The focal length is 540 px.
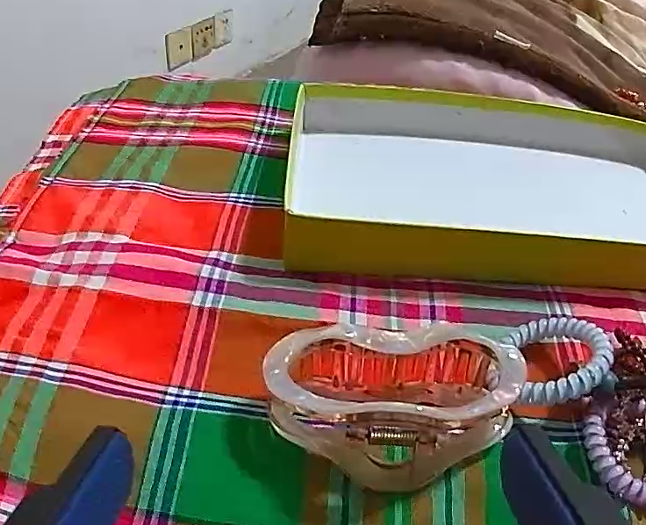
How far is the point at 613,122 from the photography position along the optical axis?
34.8cm

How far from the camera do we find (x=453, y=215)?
294 millimetres

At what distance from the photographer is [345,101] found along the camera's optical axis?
0.351 meters

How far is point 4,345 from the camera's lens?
0.672ft

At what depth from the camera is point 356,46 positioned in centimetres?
55.0

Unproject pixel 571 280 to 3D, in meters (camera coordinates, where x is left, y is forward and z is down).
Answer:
(-0.126, 0.254, 0.008)

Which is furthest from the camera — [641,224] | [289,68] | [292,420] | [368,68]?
[289,68]

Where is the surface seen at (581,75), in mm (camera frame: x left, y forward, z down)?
(-276, 508, -202)

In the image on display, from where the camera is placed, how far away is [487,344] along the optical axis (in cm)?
18.2

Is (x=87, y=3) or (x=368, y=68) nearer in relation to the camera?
(x=368, y=68)

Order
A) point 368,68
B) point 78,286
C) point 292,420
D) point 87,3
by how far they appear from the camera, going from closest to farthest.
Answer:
point 292,420, point 78,286, point 368,68, point 87,3

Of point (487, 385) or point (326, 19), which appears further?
point (326, 19)

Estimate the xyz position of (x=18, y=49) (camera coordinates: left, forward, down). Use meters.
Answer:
(0.521, 0.774, -0.373)

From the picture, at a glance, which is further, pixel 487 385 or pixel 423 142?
pixel 423 142

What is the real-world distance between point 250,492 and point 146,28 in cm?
110.3

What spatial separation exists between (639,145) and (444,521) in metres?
0.326

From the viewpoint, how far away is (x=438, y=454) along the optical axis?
0.565 ft

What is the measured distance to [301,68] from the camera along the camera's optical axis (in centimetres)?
60.6

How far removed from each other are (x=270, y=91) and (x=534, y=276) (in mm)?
247

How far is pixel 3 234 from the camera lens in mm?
264

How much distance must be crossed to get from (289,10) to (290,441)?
1.581m

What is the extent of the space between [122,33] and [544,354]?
3.449 ft

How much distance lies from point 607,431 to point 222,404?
15.4cm
